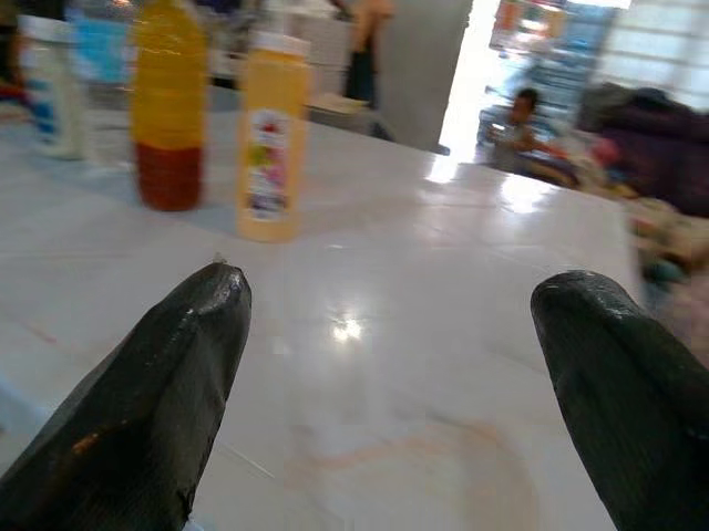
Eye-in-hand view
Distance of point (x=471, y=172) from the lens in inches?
About 30.7 in

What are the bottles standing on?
The bottles are standing on a shiny white tabletop.

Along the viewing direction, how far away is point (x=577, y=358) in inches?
About 3.2 in

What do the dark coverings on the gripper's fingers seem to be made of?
They seem to be wrapped in shiny black tape or a similar plastic material.

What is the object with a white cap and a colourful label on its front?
It is a bottle that looks pale orange.

